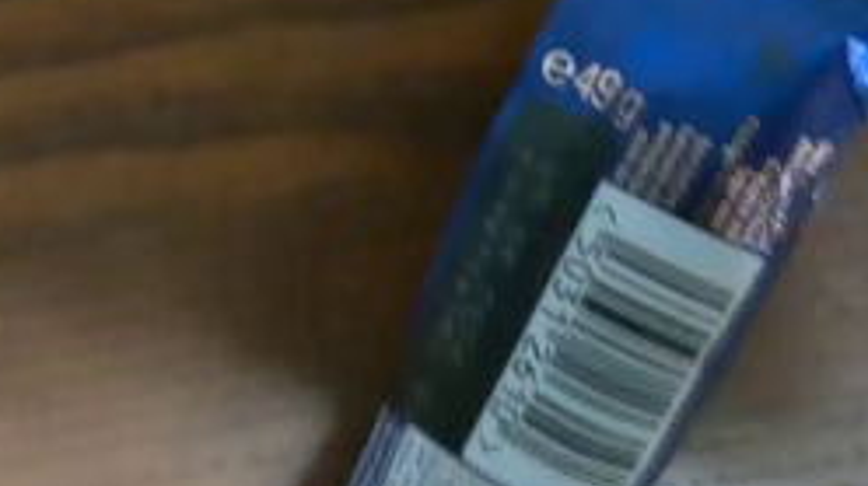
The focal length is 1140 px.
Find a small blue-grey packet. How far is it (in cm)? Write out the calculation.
Pixel: (729, 40)
Edges: (415, 328), (660, 471)
Span in pixels = sqrt((660 - 415)^2 + (471 - 328)^2) = 284 px
True span: about 2.8 cm
Distance = focal length * true span / span in pixels = 1140 * 2.8 / 284 = 11.2 cm
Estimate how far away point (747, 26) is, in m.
0.11
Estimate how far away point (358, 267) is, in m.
0.14
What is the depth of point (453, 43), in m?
0.13
